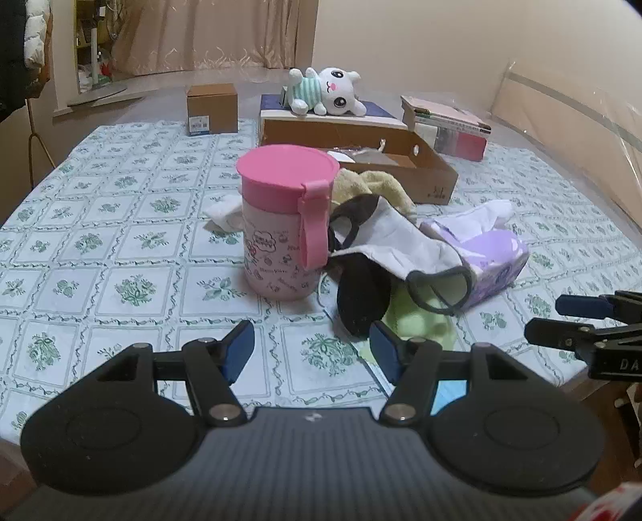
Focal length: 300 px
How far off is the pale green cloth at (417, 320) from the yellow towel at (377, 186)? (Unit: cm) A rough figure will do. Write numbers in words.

Eighteen centimetres.

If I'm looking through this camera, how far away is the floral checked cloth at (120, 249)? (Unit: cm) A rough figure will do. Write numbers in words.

Thirty-three centimetres.

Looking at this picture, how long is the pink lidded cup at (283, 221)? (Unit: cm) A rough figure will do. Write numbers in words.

Sixteen centimetres.

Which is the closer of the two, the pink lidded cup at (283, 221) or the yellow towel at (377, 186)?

The pink lidded cup.

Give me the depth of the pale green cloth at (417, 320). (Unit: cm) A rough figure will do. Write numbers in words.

Twenty-eight centimetres.

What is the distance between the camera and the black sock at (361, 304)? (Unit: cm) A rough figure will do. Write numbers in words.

Twenty-seven centimetres.

